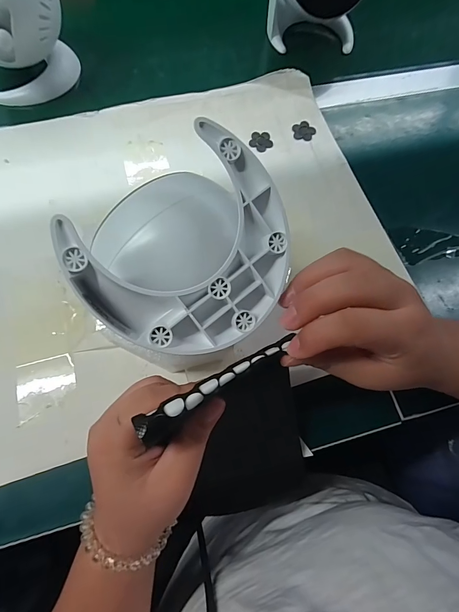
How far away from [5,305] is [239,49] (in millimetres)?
421

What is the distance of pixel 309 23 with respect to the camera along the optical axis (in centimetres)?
45.5

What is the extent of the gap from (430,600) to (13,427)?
0.294 metres

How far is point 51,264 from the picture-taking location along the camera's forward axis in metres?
0.311

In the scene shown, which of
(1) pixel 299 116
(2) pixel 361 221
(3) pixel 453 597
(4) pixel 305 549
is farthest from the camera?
(1) pixel 299 116

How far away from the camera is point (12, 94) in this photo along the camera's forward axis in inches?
14.80

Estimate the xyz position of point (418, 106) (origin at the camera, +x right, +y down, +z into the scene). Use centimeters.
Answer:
(23.3, -24.6, 41.1)

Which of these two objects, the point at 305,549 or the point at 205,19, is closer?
the point at 305,549

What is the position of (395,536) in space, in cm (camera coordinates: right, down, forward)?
(10.9, 15.2, 21.9)

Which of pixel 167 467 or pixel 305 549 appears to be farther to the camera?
pixel 305 549

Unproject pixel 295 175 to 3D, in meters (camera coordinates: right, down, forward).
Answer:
(0.072, -0.142, 0.362)

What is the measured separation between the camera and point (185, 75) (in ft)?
1.340

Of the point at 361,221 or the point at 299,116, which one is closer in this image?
the point at 361,221

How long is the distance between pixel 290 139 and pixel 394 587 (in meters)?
0.397

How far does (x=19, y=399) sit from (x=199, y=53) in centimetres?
44.3

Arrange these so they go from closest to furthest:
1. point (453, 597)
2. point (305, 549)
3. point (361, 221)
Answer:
point (453, 597)
point (305, 549)
point (361, 221)

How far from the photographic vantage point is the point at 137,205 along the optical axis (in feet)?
0.649

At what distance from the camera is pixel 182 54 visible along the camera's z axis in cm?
41.9

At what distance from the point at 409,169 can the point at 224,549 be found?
440 mm

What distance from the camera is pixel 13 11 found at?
1.010 feet

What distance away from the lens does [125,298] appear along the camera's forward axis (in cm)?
17.7

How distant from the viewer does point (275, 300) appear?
18.6cm

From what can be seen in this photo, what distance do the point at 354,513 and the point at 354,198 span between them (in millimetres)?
292
